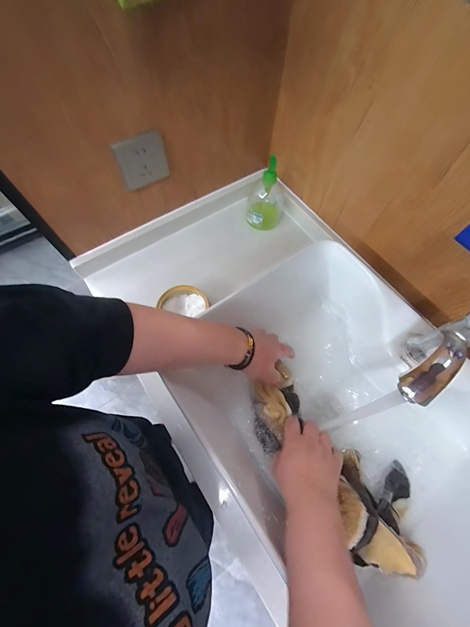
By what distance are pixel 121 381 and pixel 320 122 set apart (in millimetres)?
1209

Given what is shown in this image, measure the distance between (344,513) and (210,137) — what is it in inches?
26.20

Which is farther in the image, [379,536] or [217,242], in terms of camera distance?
[217,242]

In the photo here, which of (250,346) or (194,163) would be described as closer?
(250,346)

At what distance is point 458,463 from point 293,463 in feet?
0.84

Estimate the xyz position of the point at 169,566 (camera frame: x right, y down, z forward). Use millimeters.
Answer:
(-51, 195, 196)

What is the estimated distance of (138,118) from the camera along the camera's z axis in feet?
1.32

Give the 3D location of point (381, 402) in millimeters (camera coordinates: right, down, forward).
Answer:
(164, 100, 285)

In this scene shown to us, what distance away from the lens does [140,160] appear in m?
0.43

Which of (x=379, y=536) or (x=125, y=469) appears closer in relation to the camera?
(x=125, y=469)

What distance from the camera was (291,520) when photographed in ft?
0.92

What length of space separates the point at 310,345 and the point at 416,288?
0.23 m

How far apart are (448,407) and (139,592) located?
44.5cm

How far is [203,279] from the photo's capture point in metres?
0.64

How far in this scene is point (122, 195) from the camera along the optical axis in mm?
512

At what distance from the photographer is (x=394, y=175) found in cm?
41.3

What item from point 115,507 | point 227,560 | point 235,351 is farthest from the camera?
point 227,560

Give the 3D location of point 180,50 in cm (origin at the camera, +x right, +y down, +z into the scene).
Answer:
(-7.7, -37.1, 35.9)

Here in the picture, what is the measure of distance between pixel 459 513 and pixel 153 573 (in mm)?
403

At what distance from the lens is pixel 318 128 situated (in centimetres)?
48.0

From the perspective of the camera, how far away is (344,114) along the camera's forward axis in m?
0.42

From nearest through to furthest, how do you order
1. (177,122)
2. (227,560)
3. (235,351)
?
(235,351) < (177,122) < (227,560)

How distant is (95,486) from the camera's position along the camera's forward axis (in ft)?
0.61
